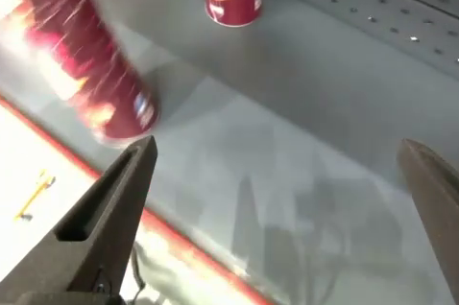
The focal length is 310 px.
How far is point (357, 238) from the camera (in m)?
0.28
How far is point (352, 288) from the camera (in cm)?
25.9
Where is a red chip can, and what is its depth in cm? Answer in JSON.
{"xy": [233, 0], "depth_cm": 34.9}
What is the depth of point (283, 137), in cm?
32.0
